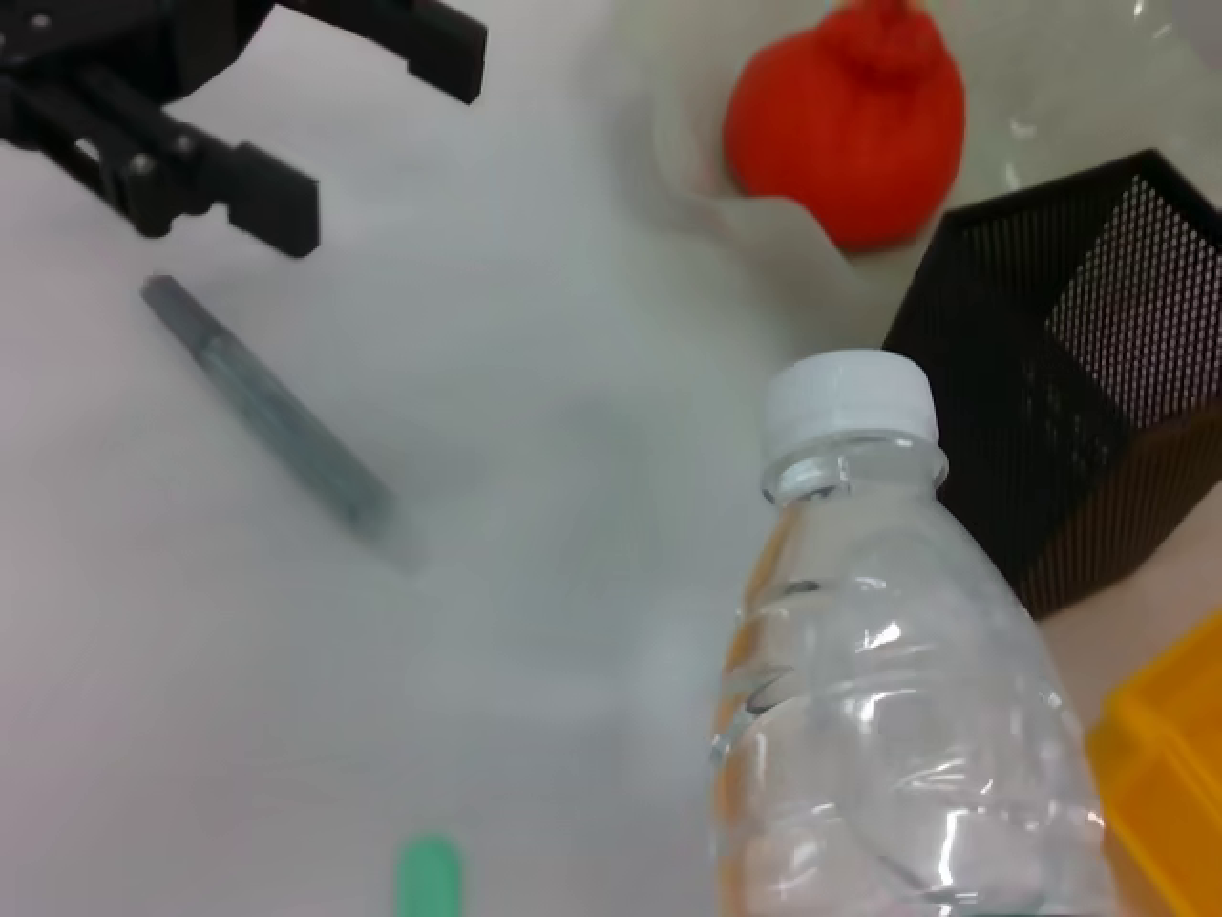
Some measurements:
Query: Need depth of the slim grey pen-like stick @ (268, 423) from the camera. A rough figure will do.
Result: 35 centimetres
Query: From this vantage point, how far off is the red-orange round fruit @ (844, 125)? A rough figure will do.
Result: 40 centimetres
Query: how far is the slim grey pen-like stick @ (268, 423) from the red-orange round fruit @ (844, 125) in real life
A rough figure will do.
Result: 22 centimetres
